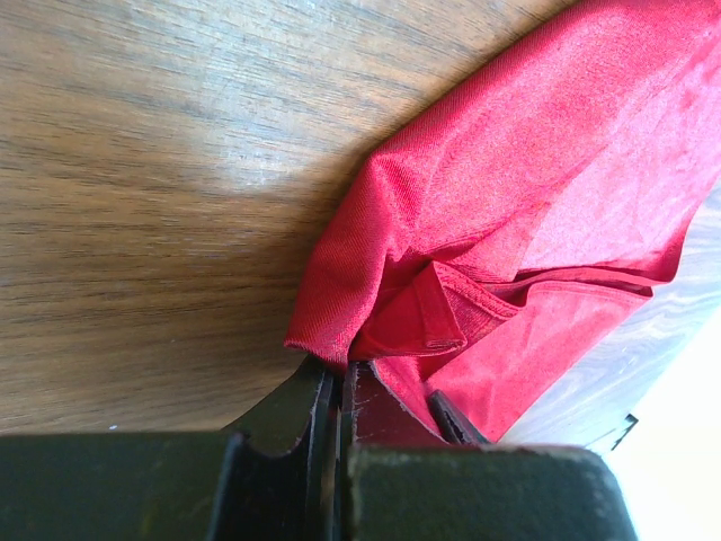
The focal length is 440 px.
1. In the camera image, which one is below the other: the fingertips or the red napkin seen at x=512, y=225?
the fingertips
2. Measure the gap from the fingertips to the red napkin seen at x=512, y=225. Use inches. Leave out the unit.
3.3
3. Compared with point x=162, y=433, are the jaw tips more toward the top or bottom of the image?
top
